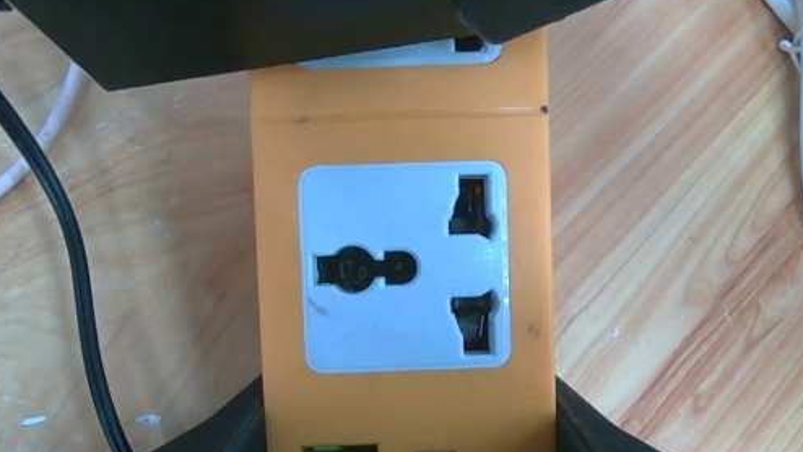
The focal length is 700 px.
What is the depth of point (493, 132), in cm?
11.2
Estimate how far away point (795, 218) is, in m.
0.217
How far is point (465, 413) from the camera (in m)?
0.115
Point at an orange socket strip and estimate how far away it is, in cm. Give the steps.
Location: (410, 451)
Opposite edges: (264, 362), (553, 355)
Apparent span = √((553 − 264)² + (362 − 355)²) = 289 px
Actual span ≈ 4.7 cm
Depth = focal length × actual span / apparent span = 700 × 4.7 / 289 = 11.4 cm
